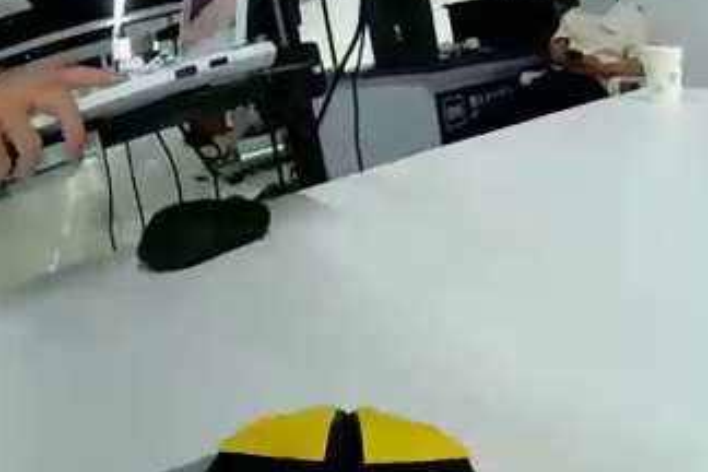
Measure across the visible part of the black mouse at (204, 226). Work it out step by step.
Physical span ≈ 9.9 cm
Endpoints: (138, 253), (262, 203)
Apparent span = √((262 - 138)² + (253 - 203)²) = 134 px
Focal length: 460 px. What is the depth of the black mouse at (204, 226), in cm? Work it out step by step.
Distance from the camera = focal length × physical span / apparent span = 460 × 9.9 / 134 = 34.0 cm
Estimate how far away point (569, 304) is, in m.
0.176
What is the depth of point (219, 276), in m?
0.277
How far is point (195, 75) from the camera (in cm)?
29.2
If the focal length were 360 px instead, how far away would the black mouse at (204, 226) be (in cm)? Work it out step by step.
Distance from the camera = focal length × physical span / apparent span = 360 × 9.9 / 134 = 26.6 cm
